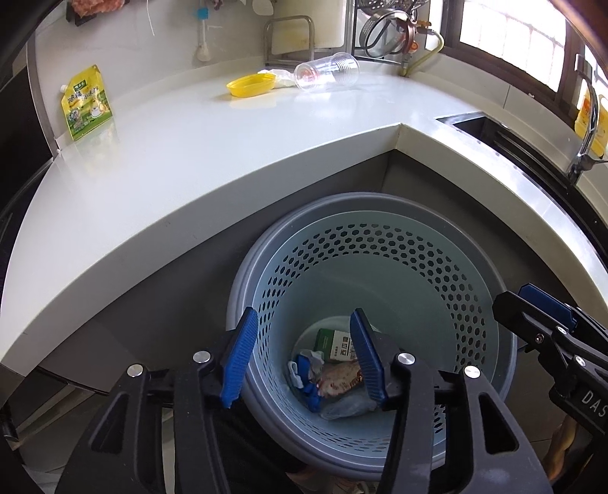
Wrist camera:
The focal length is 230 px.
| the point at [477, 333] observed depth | 19.5 cm. |
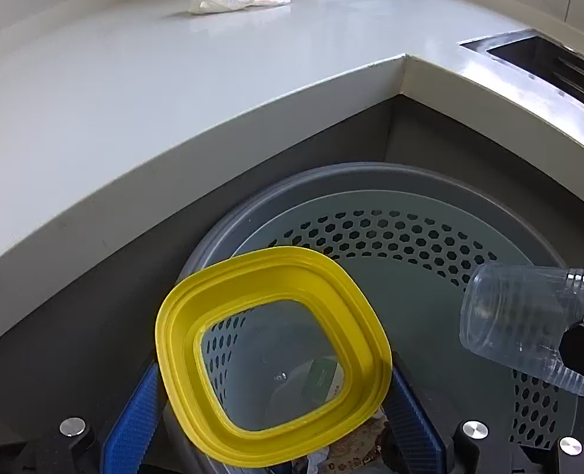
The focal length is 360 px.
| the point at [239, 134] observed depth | 17.6 cm. |
